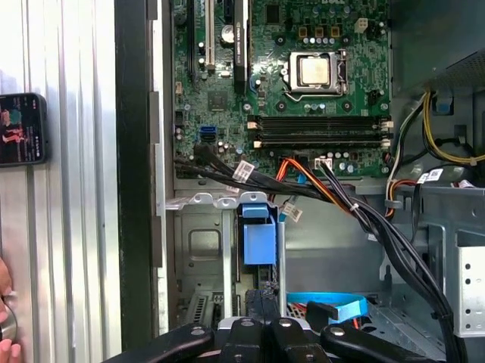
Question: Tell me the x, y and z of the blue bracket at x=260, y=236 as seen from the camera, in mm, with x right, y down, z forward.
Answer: (12, 34, 197)

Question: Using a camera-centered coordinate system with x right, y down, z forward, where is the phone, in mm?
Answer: (-244, -83, 330)

